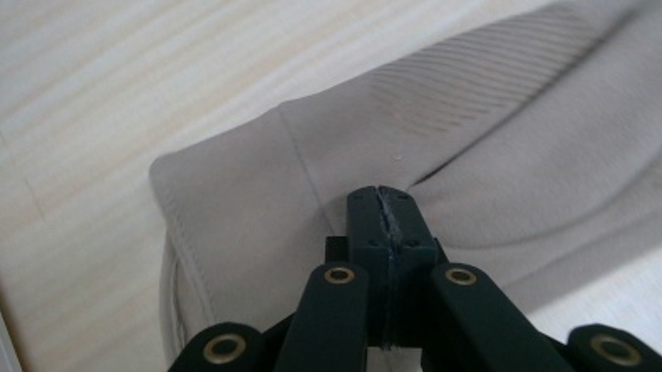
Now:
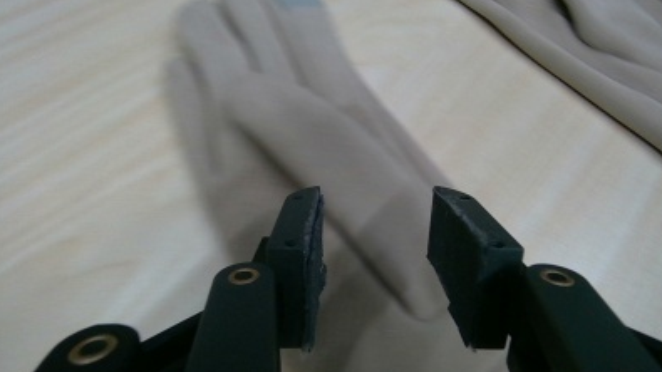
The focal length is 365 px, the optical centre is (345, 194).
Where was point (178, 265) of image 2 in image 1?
hidden
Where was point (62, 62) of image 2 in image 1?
[268, 30]
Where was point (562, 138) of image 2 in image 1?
out of view
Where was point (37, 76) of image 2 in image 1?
[245, 45]
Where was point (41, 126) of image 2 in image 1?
[250, 104]
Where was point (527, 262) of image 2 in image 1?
on the gripper
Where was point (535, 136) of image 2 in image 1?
out of view
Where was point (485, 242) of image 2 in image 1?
on the gripper
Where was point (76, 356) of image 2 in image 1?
on the gripper
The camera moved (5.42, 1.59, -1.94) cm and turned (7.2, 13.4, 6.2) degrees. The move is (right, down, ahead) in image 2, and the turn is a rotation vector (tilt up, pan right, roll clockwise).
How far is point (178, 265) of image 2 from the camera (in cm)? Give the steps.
Same point in image 1: hidden, so can't triangulate
Depth by eye: about 13.0 cm
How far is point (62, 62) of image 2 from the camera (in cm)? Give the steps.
Same point in image 1: (268, 30)
Lens distortion: small
Without the rotation = (268, 30) rotated by (-7.2, -13.4, -6.2) degrees = (163, 85)
Disparity in x = 163 - 62 = 101 px
Pixels from centre = 163 - 345 = -182 px
Depth = (focal length * move right - pixels from centre * move ahead) / disparity = (365 * 5.42 - (-182) * (-1.94)) / 101 = (1978.3 - 353.08) / 101 = 1625.22 / 101 = 16.1 cm
